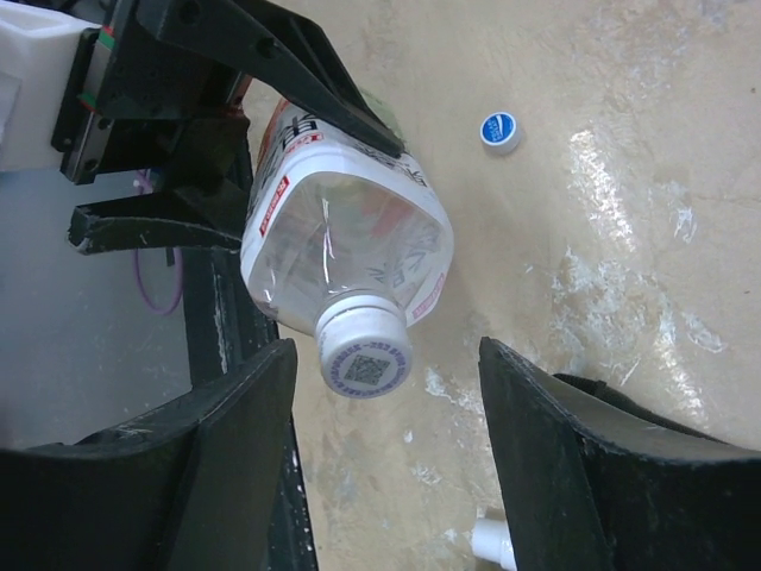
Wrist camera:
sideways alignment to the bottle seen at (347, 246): Left 14mm
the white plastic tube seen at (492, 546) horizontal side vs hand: Right
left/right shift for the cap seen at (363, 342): Left 7mm
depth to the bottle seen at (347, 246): 166mm
